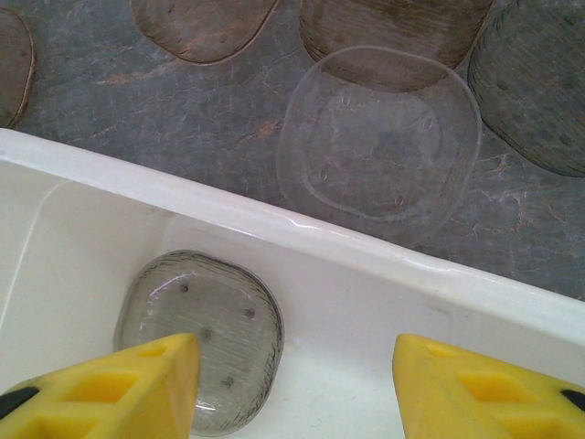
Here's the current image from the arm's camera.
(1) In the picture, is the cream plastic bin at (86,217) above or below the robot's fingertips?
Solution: In the picture, the cream plastic bin at (86,217) is above the robot's fingertips.
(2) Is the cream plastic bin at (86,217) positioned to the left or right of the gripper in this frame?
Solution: Aligning the TCP with the cream plastic bin at (86,217) requires a shift to the left.
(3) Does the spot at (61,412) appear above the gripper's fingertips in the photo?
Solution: No.
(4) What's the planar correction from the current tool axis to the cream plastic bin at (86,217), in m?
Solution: To line the gripper up with the cream plastic bin at (86,217) in its own frame, it should move 0.144 m to the left and 0.034 m down.
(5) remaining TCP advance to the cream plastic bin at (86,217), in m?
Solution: For the fingertips to be even with the cream plastic bin at (86,217), the arm must advance 0.149 m.
